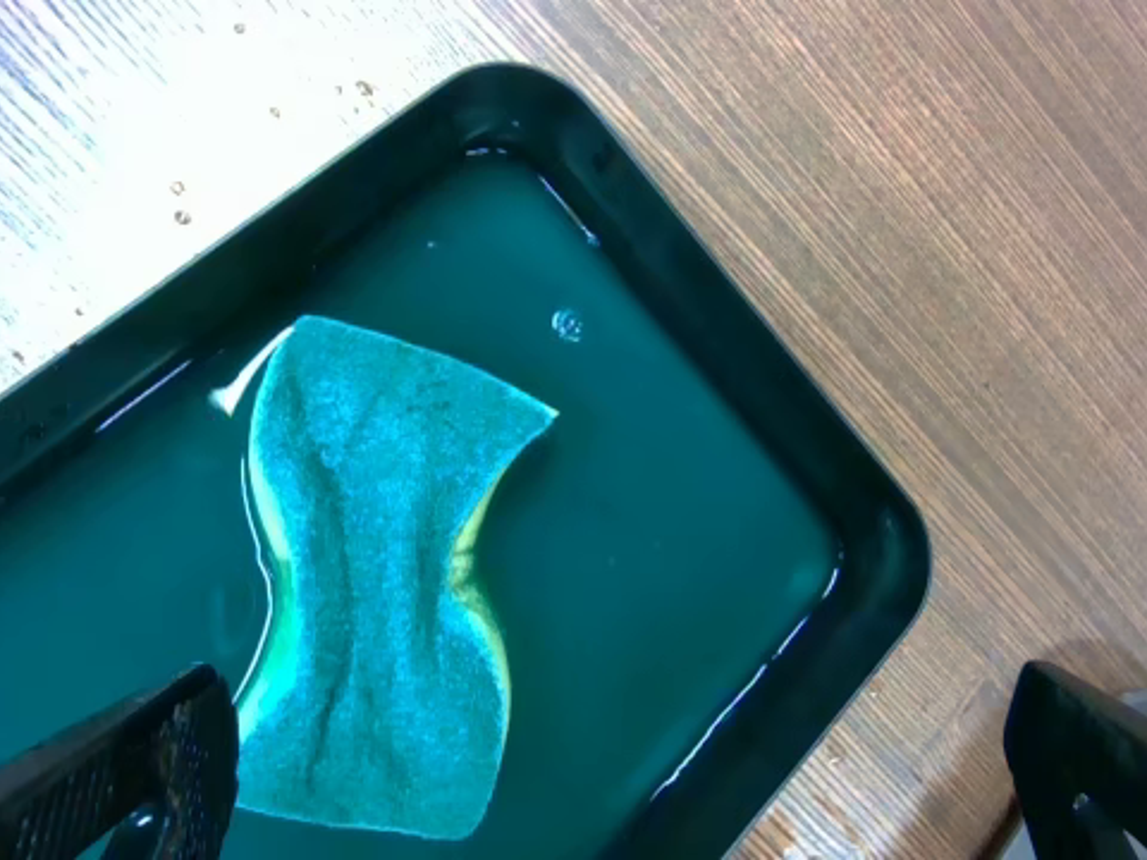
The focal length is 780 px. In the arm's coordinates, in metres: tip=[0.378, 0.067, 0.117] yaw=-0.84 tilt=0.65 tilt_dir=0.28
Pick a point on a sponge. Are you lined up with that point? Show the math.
Sponge: at (385, 574)
Going straight down, the gripper lands at: (490, 619)
Offset right in the image ≈ -0.025 m
Offset up in the image ≈ 0.011 m
Image right, in the arm's axes = (cos(yaw), sin(yaw)) = (cos(-0.84), sin(-0.84)) = (0.667, -0.745)
Image up, in the arm's axes = (-sin(yaw), cos(yaw)) = (0.745, 0.667)
Move = offset right * image right + offset up * image up = -0.025 * (0.667, -0.745) + 0.011 * (0.745, 0.667) = (-0.008, 0.026) m
Target = tip + move = (0.378, 0.067) + (-0.008, 0.026) = (0.370, 0.093) m
Length of the move = sqrt((-0.008)^2 + 0.026^2) = 0.027 m
Lined up (within 0.02 m)? 0.027 >= 0.02, so no
